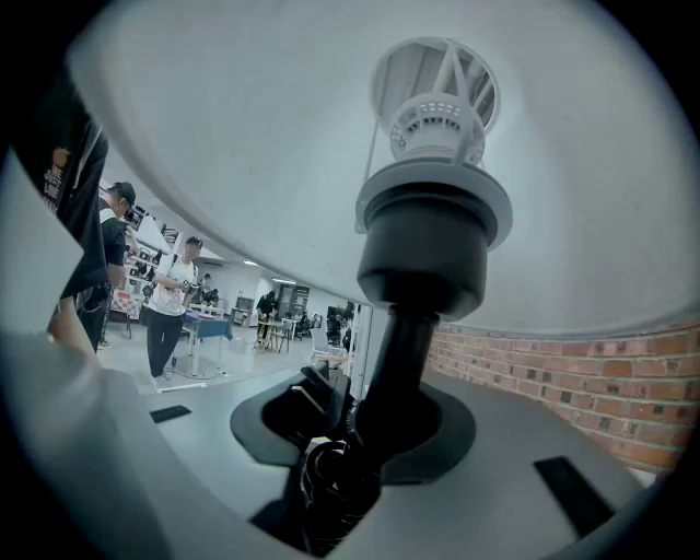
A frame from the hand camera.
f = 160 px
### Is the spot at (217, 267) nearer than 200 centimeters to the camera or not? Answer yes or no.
no

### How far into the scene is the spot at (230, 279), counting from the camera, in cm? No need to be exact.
~421 centimeters

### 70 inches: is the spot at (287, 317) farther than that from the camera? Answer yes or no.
yes

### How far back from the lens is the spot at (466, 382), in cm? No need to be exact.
~79 centimeters

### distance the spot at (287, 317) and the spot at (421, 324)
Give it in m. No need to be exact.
~4.83 meters

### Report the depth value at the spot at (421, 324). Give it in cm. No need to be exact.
~6 centimeters

